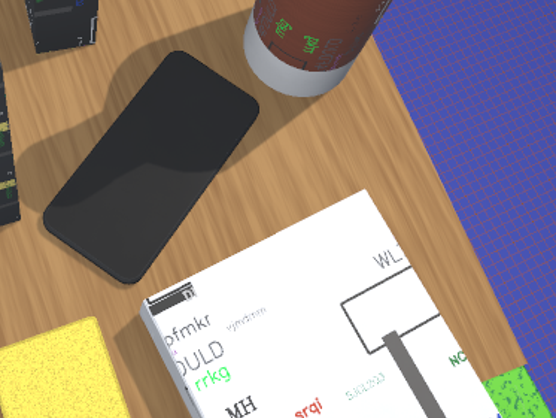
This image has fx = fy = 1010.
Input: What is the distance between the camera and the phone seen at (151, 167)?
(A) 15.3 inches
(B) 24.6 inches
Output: (B) 24.6 inches
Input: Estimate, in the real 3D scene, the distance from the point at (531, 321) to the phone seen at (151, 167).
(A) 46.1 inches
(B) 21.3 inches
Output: (A) 46.1 inches
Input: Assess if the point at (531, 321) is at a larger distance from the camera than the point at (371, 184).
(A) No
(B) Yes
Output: (B) Yes
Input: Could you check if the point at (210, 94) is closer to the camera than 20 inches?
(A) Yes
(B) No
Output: (B) No
